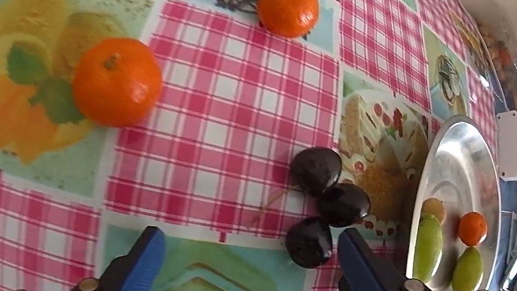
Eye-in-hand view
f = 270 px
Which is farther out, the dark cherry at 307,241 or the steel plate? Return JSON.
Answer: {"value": "steel plate"}
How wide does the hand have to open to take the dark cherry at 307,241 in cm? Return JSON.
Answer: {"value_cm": 2.4}
